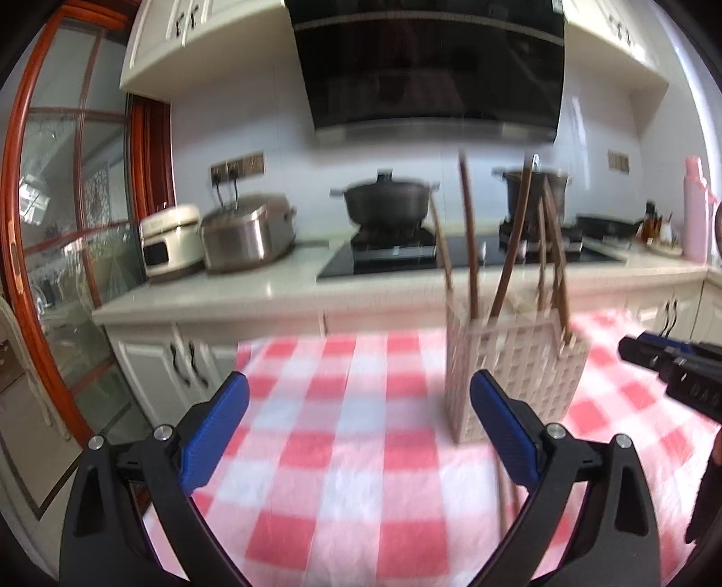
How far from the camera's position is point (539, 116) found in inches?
27.31

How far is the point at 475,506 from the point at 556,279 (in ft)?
0.83

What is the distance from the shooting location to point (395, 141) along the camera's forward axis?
91.7 cm

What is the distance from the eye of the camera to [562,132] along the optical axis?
808 millimetres

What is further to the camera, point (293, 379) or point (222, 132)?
point (222, 132)

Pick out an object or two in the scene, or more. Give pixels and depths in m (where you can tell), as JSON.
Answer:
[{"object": "steel pot", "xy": [248, 235], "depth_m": 0.699}, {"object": "glass door", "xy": [68, 225]}, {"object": "pale lattice utensil basket", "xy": [515, 360], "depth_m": 0.212}, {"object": "rice cooker", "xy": [172, 243], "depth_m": 0.733}, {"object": "hob", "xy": [382, 266], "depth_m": 0.621}, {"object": "red-and-white checked cloth", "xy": [343, 451], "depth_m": 0.270}]

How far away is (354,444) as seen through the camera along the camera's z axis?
281 millimetres

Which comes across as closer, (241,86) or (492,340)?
(492,340)

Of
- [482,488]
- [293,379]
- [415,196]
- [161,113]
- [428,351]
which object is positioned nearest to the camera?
[482,488]

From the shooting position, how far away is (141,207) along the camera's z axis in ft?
2.99

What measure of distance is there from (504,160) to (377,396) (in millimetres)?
1021

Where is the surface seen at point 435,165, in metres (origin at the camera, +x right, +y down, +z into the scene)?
(0.281, -0.490, 0.936)

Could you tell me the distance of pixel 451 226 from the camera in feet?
3.24

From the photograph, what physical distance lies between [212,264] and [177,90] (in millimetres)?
920

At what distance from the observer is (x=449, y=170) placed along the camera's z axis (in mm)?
938

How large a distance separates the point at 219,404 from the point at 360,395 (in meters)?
0.30

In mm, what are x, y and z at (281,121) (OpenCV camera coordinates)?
(-308, -690, 910)

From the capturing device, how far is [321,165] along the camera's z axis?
967 millimetres
